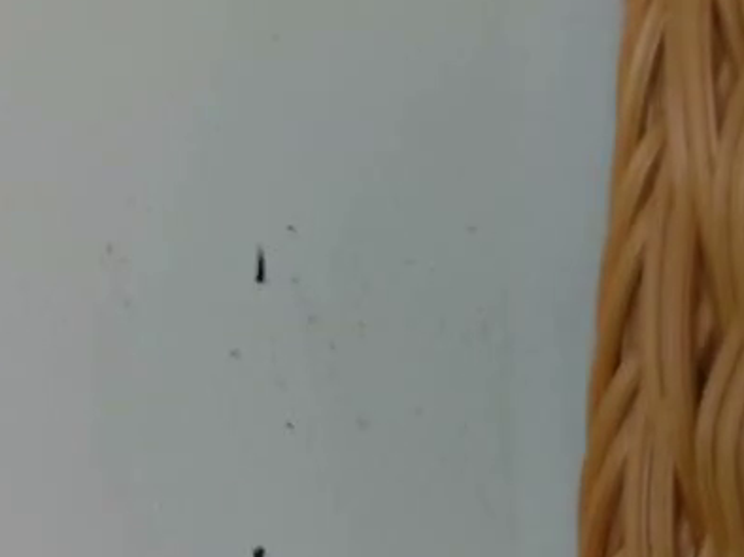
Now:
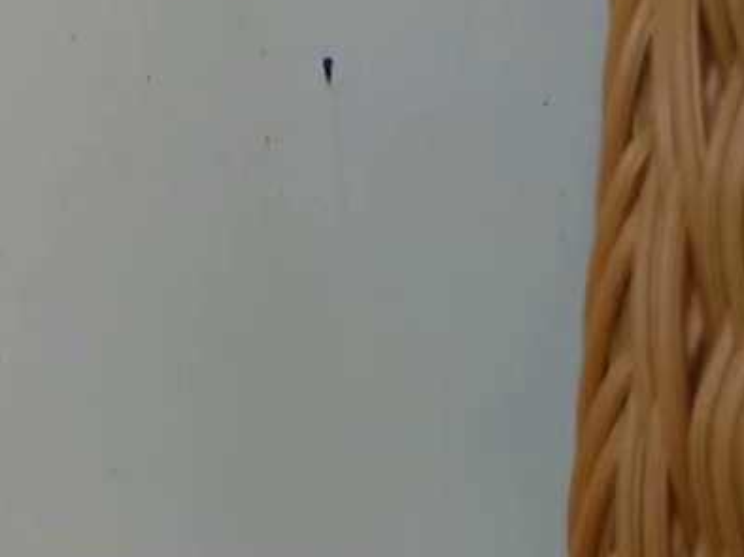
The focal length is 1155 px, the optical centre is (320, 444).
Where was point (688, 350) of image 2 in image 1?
moved
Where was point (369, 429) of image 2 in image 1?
out of view
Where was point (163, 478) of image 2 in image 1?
out of view
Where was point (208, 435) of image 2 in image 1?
out of view
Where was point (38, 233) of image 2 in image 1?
out of view
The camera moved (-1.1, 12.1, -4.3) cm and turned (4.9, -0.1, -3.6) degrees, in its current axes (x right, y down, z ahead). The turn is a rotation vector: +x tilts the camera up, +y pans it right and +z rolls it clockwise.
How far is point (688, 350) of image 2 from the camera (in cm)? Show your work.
Same point in image 1: it moved, so can't triangulate
Depth ≈ 10.6 cm
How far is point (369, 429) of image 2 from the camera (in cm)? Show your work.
Same point in image 1: out of view, so can't triangulate
Depth ≈ 26.8 cm
